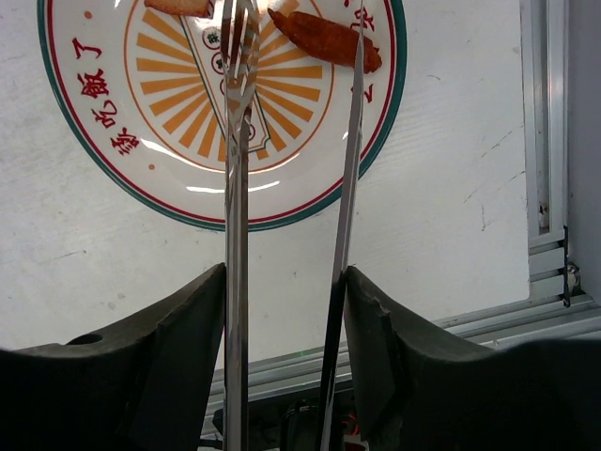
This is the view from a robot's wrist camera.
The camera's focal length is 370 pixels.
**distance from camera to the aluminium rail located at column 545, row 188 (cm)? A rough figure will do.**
29

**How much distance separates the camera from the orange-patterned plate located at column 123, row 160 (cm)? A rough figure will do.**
23

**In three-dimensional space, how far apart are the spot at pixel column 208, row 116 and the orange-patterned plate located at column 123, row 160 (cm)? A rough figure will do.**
6

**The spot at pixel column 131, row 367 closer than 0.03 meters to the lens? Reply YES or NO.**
NO

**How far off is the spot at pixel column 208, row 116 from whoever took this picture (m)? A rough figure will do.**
0.23

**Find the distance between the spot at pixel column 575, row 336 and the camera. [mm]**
335

